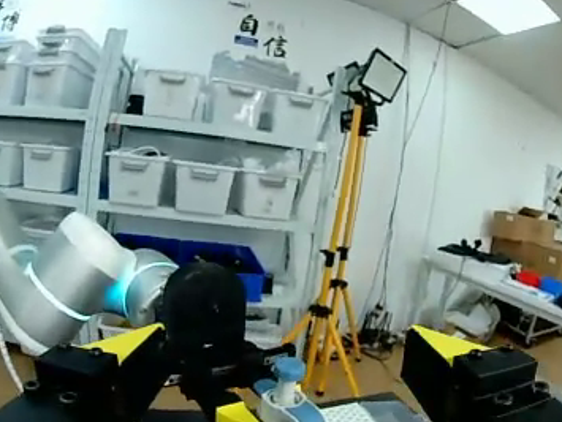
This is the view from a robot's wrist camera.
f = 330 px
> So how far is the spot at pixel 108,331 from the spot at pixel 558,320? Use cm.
232.8 centimeters.
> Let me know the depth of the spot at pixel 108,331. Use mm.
1446 millimeters.
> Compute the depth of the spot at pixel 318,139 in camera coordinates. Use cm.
175.1 centimeters.
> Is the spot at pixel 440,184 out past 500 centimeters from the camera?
No.
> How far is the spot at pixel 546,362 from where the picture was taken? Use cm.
197.0 centimeters.
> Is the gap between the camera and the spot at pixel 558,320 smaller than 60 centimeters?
No.
